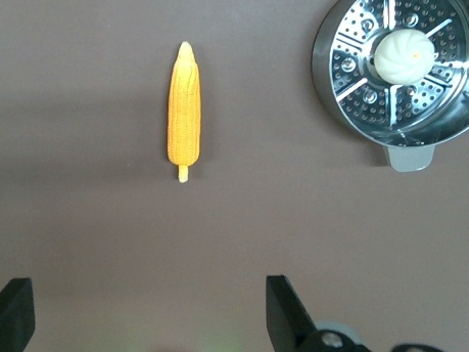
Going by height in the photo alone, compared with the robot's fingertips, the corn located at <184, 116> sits higher.
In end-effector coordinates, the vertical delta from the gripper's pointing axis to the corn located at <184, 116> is 4 centimeters up.
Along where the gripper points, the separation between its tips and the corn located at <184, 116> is 41 centimeters.
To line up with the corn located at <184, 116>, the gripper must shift right.
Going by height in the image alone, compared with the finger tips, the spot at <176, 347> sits lower.
